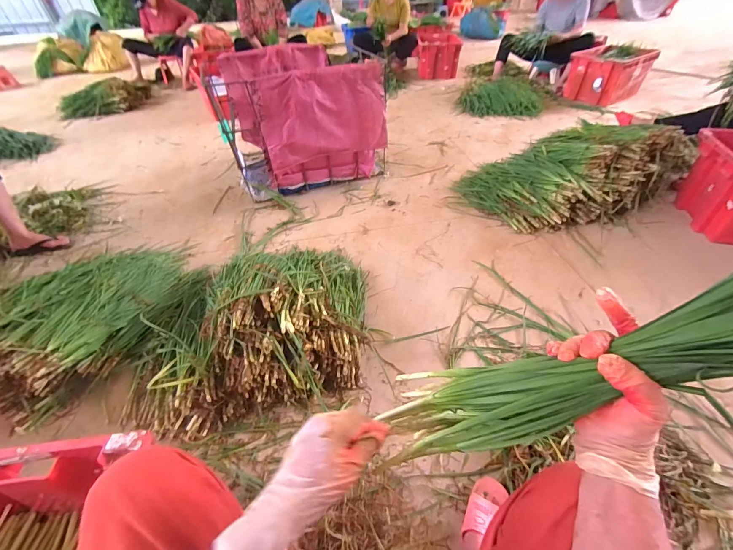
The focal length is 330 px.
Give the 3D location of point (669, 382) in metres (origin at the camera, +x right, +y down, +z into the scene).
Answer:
(0.290, 0.103, 0.314)

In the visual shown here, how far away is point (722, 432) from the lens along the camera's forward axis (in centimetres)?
80.5

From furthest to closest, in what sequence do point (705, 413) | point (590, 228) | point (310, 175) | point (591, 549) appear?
point (310, 175), point (590, 228), point (705, 413), point (591, 549)

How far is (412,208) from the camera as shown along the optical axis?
1580 mm

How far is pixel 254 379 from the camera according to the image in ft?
2.748

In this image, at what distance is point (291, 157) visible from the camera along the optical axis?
5.088 feet

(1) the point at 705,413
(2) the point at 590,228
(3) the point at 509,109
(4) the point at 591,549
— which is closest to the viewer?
(4) the point at 591,549

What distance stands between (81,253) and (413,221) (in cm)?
145.1

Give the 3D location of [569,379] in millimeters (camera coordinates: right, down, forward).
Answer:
(205, 106, 332)

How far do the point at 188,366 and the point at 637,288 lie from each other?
1496 mm

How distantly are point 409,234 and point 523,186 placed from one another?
588 mm

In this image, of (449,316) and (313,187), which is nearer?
(449,316)

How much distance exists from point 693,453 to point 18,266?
93.38 inches

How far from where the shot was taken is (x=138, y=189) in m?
1.829

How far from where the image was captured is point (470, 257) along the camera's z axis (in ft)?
4.291

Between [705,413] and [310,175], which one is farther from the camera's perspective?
[310,175]

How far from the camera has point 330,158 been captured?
165.5 cm

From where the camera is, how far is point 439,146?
206.6 cm

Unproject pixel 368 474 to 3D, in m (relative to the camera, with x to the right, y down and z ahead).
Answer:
(0.004, 0.471, 0.776)

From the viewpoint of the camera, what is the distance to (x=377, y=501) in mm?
738

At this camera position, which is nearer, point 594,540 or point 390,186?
point 594,540

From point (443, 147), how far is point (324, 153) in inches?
33.17

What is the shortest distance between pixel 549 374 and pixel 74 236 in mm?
1968
